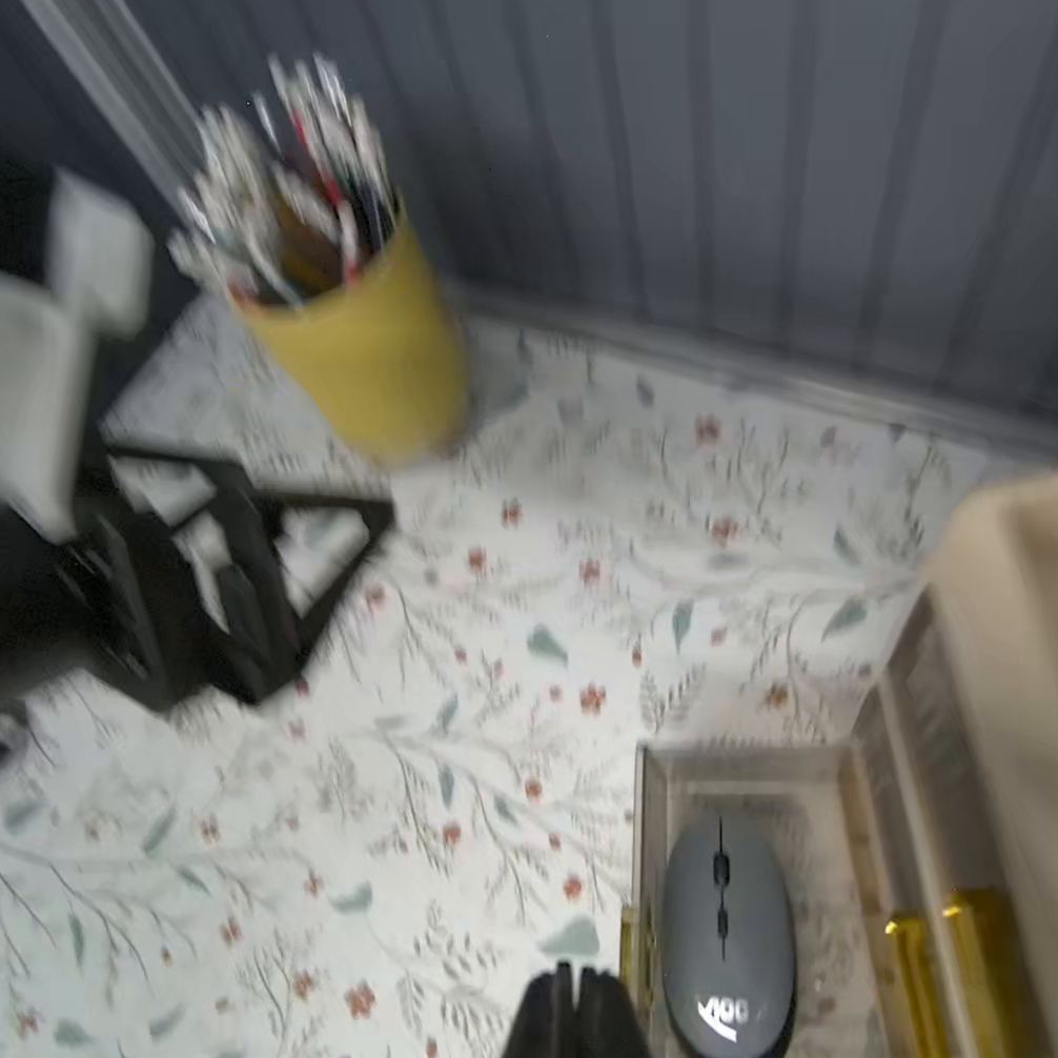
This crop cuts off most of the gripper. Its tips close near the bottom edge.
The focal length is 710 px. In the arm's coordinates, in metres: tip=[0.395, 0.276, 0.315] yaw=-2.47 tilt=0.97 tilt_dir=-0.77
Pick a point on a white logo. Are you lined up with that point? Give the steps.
White logo: at (723, 1010)
Where the gripper would land if it went straight down: (588, 1014)
Error right in the image ≈ 0.013 m
Error up in the image ≈ 0.005 m
Image right, in the arm's axes = (cos(yaw), sin(yaw)) = (cos(-2.47), sin(-2.47)) = (-0.783, -0.622)
Image up, in the arm's axes = (-sin(yaw), cos(yaw)) = (0.622, -0.783)
Move = error right × image right + error up × image up = 0.013 × (-0.783, -0.622) + 0.005 × (0.622, -0.783) = (-0.007, -0.012) m
New position = tip + move = (0.395, 0.276) + (-0.007, -0.012) = (0.388, 0.264) m
Distance to move = √((-0.007)² + (-0.012)²) = 0.014 m
Lined up (within 0.02 m)? 0.014 < 0.02, so yes
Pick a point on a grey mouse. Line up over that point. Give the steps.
Grey mouse: at (730, 935)
Where the gripper would land if it went straight down: (588, 1014)
Error right in the image ≈ 0.018 m
Error up in the image ≈ 0.033 m
Image right, in the arm's axes = (cos(yaw), sin(yaw)) = (cos(-2.47), sin(-2.47)) = (-0.783, -0.622)
Image up, in the arm's axes = (-sin(yaw), cos(yaw)) = (0.622, -0.783)
Move = error right × image right + error up × image up = 0.018 × (-0.783, -0.622) + 0.033 × (0.622, -0.783) = (0.006, -0.037) m
New position = tip + move = (0.395, 0.276) + (0.006, -0.037) = (0.401, 0.239) m
Distance to move = √(0.006² + (-0.037)²) = 0.037 m
Lined up already (within 0.02 m)? 0.037 ≥ 0.02, so no
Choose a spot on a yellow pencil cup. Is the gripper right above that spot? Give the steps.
Yellow pencil cup: at (372, 352)
Where the gripper would land if it went straight down: (588, 1014)
Error right in the image ≈ -0.158 m
Error up in the image ≈ 0.319 m
Image right, in the arm's axes = (cos(yaw), sin(yaw)) = (cos(-2.47), sin(-2.47)) = (-0.783, -0.622)
Image up, in the arm's axes = (-sin(yaw), cos(yaw)) = (0.622, -0.783)
Move = error right × image right + error up × image up = -0.158 × (-0.783, -0.622) + 0.319 × (0.622, -0.783) = (0.322, -0.152) m
New position = tip + move = (0.395, 0.276) + (0.322, -0.152) = (0.717, 0.124) m
Distance to move = √(0.322² + (-0.152)²) = 0.356 m
Lined up (within 0.02 m)? 0.356 ≥ 0.02, so no
